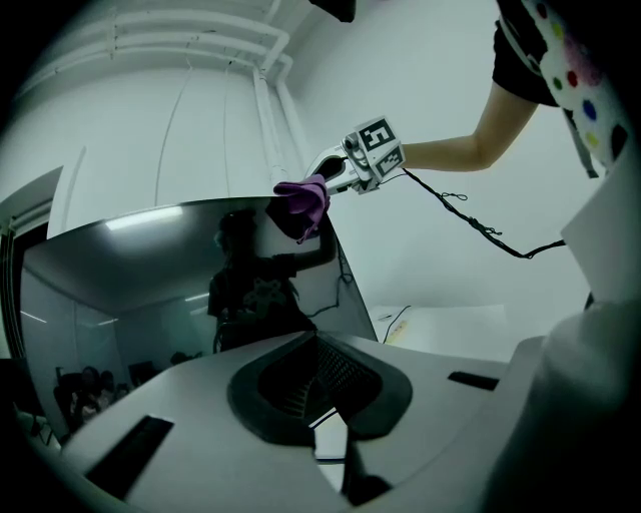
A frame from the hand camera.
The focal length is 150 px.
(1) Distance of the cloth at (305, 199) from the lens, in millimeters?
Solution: Its depth is about 276 millimeters.
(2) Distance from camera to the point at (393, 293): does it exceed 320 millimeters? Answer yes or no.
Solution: Yes.
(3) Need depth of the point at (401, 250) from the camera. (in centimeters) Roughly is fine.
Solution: The camera is 70 centimeters from the point at (401, 250).
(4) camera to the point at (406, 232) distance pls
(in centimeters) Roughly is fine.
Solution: Estimated at 68 centimeters.
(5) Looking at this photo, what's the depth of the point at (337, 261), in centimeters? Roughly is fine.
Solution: Depth: 29 centimeters.
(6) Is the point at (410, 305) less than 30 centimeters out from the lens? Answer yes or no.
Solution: No.
